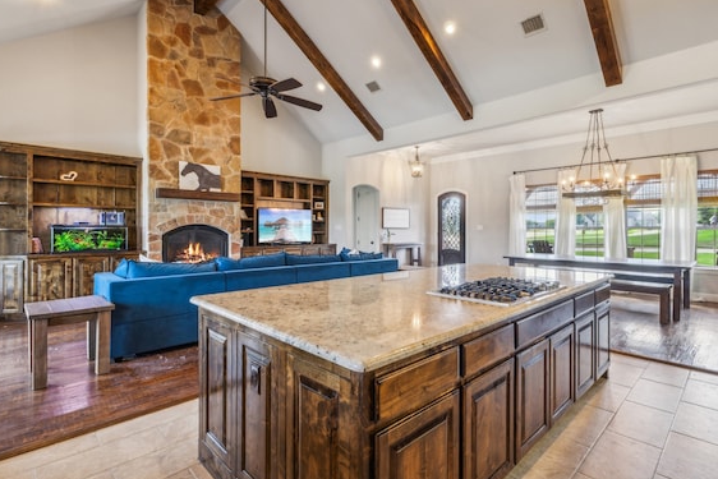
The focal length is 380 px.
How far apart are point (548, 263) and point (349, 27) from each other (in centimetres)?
502

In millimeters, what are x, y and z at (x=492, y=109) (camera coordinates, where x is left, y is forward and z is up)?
(-2136, 5966, 2084)

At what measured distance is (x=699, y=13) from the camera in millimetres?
3844

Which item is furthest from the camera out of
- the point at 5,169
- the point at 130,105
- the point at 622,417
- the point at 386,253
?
the point at 386,253

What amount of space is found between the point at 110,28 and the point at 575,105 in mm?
7280

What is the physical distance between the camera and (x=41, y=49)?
5643 mm

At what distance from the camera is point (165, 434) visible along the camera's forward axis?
8.09 feet

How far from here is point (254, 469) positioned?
1.68 meters

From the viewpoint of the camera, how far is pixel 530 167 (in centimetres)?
844

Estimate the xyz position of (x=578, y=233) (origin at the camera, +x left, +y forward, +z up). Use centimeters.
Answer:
(-458, 782, 14)

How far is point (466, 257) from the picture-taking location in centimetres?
983

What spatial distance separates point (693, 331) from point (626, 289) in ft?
2.72

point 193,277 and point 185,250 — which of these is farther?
point 185,250

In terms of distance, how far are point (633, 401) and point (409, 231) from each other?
7.58m

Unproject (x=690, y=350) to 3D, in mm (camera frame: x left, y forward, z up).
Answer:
(-3392, 3827, -1133)

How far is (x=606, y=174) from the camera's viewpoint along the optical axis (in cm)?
539

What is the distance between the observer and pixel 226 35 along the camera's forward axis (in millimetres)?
7122

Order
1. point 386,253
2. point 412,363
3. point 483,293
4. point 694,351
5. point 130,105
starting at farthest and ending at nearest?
point 386,253 → point 130,105 → point 694,351 → point 483,293 → point 412,363

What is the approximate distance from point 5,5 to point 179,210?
10.6ft

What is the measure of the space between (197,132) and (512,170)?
676cm

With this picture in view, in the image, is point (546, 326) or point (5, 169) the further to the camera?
point (5, 169)

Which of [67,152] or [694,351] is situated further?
[67,152]

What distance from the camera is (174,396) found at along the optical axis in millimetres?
2968
